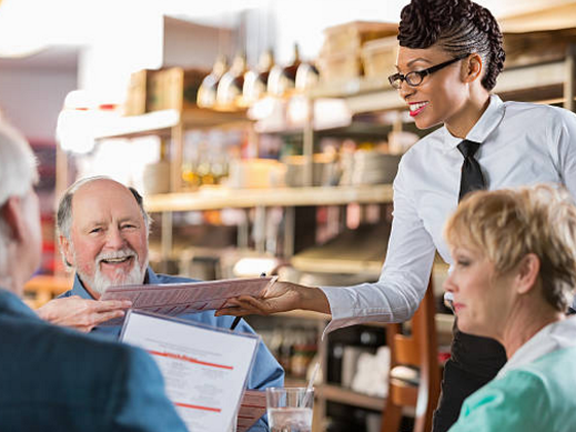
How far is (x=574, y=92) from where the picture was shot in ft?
13.1

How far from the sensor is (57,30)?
32.3 ft

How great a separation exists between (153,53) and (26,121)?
13.4 feet

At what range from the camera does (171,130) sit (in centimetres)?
752

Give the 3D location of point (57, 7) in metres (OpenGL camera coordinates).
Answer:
(-2.24, 2.02, -9.44)

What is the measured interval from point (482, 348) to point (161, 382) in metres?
1.07

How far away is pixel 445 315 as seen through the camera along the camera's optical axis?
181 inches

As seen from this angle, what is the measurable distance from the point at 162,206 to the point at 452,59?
5.18 meters

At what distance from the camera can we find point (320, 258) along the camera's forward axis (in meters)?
5.59

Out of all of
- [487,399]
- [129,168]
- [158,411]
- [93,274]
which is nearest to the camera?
[158,411]

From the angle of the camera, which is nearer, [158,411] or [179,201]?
[158,411]

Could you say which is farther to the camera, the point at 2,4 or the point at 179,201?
the point at 2,4

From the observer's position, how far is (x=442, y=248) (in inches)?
87.9

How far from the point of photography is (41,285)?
795 cm

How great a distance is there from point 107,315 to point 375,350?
3573 mm

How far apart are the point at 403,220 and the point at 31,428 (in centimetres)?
141

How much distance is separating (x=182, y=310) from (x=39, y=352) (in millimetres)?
815

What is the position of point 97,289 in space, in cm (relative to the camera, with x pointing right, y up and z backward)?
(-49, -19, -249)

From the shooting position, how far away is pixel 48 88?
1393 cm

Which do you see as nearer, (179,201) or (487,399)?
(487,399)

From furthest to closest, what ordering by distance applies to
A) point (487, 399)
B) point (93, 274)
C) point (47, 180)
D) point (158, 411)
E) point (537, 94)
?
point (47, 180) → point (537, 94) → point (93, 274) → point (487, 399) → point (158, 411)

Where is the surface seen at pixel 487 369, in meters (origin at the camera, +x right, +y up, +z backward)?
(0.43, -0.33, -2.06)

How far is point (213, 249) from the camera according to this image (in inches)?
289
